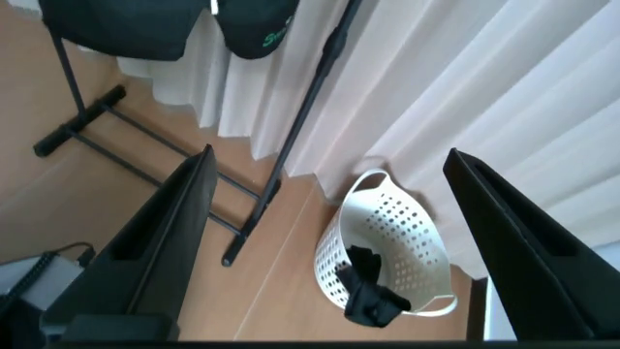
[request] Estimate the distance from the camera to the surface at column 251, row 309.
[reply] roughly 108.9 cm
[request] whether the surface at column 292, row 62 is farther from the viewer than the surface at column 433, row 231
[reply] no
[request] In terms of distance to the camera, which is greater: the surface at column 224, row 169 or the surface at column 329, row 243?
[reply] the surface at column 224, row 169
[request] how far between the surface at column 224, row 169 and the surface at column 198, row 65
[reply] roughly 41.9 cm
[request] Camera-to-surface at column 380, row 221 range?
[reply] roughly 127.4 cm
